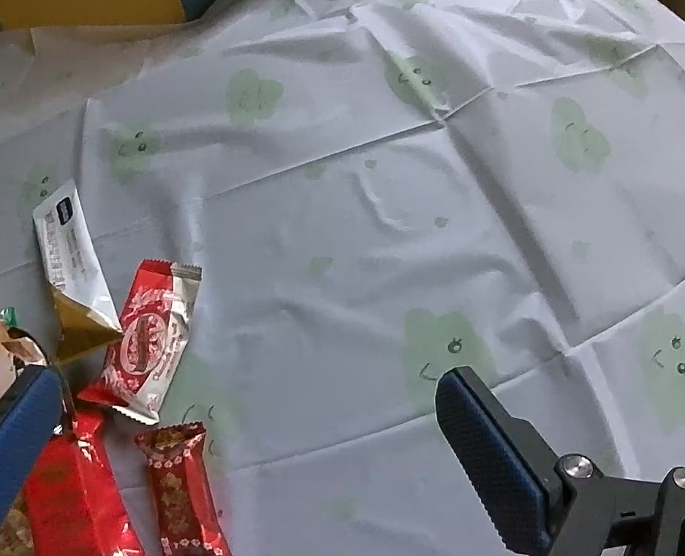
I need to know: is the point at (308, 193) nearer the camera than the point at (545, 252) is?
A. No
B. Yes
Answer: A
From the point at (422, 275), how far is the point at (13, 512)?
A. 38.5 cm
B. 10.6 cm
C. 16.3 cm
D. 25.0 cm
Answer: D
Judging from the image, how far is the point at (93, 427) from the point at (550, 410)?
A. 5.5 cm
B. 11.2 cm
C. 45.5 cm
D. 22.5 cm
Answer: D
